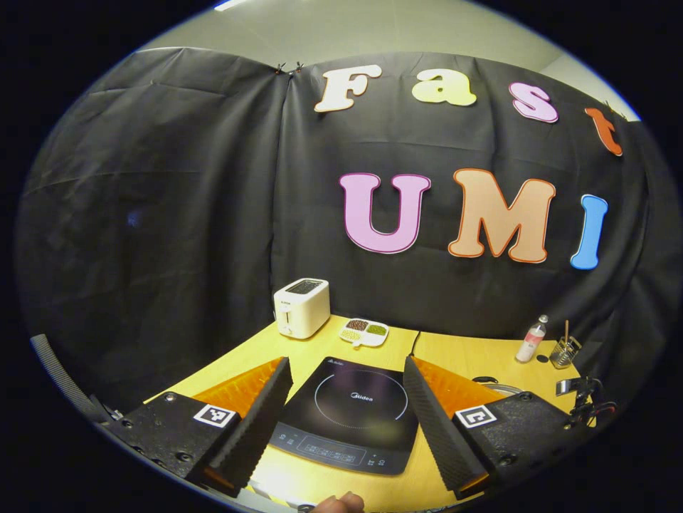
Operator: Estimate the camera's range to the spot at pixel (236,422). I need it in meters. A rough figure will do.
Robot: approximately 0.06 m
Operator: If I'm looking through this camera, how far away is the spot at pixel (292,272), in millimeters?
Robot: approximately 844 mm
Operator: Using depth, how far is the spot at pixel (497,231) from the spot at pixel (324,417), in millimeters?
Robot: approximately 705 mm
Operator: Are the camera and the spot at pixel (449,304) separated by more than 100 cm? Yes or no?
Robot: no
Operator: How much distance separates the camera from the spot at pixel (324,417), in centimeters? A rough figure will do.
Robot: approximately 29 cm
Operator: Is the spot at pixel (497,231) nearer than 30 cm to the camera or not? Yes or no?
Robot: no
